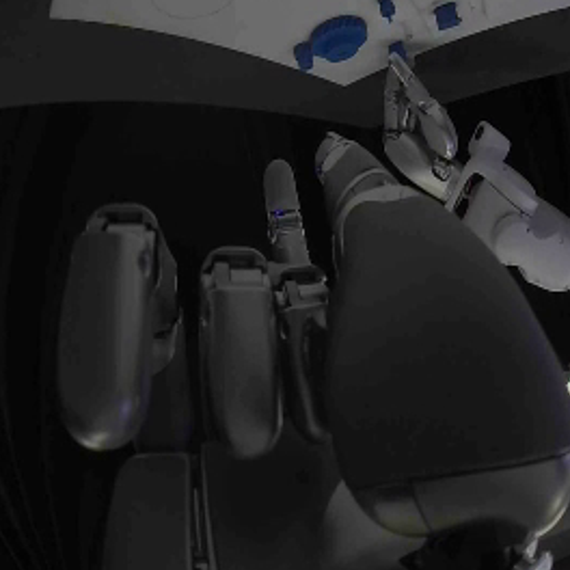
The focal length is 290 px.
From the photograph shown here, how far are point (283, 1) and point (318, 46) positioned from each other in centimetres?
6.6

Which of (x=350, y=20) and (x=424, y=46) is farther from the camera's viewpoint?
(x=424, y=46)

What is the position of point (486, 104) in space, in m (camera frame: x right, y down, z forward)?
(0.747, -0.540, 0.811)

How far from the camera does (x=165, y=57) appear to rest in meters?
0.233

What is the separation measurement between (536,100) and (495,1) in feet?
3.346

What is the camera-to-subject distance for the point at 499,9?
0.191 metres

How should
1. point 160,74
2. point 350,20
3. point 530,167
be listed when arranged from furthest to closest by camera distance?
point 530,167, point 160,74, point 350,20

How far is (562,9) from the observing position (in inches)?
6.59

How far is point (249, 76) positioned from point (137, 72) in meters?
0.138

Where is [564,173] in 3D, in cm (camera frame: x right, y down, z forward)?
(111.8, -33.3, 75.7)

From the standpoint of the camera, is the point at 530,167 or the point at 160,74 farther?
the point at 530,167

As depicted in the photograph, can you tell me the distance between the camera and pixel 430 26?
0.756ft

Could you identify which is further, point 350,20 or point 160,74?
point 160,74

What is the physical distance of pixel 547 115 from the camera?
0.737 meters

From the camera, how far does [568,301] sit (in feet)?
2.661

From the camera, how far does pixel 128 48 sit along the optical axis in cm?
20.2

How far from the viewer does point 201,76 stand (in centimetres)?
29.1

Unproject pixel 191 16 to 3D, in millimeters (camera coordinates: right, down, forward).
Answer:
(-84, -164, 185)

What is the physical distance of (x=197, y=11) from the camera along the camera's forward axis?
7.14 inches

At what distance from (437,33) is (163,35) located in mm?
295

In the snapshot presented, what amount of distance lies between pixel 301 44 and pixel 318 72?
9.1 centimetres

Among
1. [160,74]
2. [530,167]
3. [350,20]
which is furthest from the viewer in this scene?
[530,167]

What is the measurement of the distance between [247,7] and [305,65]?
0.318 feet
